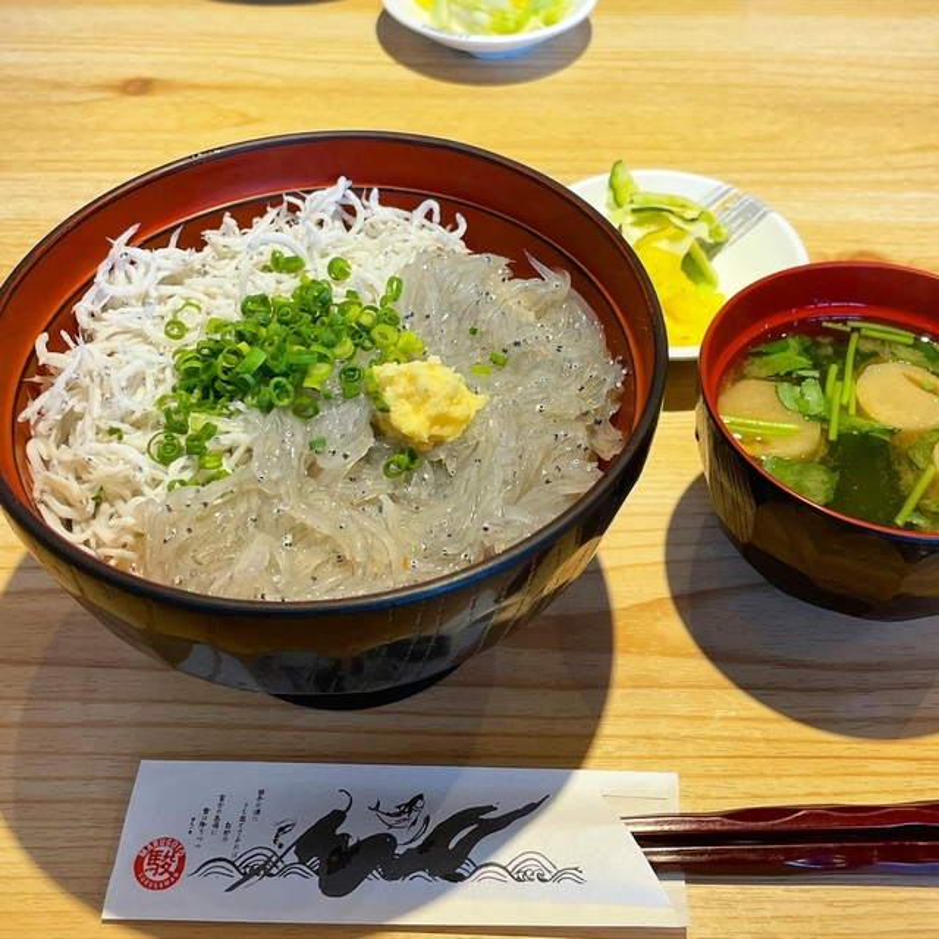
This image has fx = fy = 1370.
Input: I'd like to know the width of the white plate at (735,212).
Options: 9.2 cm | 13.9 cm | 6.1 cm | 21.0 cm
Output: 9.2 cm
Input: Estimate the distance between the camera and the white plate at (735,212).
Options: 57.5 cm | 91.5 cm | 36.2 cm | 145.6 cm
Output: 57.5 cm
